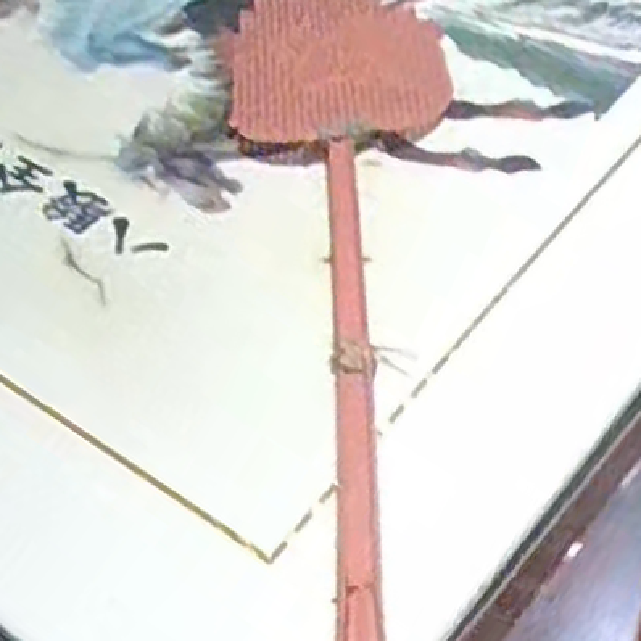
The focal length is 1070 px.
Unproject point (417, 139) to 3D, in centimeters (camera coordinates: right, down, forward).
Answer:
(5.3, -9.6, 58.3)

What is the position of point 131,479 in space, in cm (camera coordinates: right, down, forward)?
(-7.0, 5.9, 40.1)

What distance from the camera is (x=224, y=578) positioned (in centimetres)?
43.0

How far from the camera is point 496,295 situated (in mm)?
510

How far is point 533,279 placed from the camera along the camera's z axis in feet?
1.687

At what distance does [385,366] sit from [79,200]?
0.209 m

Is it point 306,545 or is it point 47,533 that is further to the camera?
point 306,545

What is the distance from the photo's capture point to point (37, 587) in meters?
0.387

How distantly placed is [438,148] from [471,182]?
32mm

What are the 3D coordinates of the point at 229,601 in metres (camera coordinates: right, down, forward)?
(-0.037, 0.114, 0.432)

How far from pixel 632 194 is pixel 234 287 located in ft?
0.688

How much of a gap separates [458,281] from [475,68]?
0.159 meters

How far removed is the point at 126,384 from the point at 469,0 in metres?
0.312

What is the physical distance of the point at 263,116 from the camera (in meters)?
0.603

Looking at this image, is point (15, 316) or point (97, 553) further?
point (15, 316)

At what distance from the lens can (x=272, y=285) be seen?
22.67 inches

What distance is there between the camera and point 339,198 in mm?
563

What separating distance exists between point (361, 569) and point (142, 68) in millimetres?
370

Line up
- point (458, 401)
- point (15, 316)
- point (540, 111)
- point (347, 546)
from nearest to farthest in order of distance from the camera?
1. point (347, 546)
2. point (458, 401)
3. point (15, 316)
4. point (540, 111)

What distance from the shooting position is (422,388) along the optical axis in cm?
48.1

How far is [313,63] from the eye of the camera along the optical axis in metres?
0.633

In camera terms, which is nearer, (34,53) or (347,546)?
(347,546)

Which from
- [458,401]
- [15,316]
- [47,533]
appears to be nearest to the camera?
[47,533]
